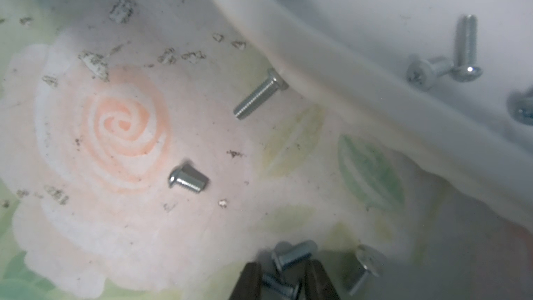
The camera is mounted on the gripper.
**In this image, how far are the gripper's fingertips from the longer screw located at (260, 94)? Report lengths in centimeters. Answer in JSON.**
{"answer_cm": 6.7}

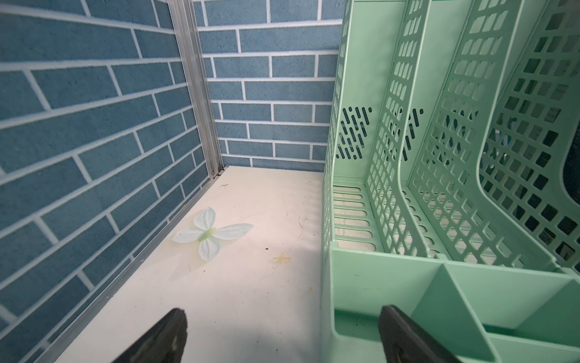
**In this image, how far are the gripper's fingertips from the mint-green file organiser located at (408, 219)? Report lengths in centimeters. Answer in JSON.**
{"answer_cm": 15.7}

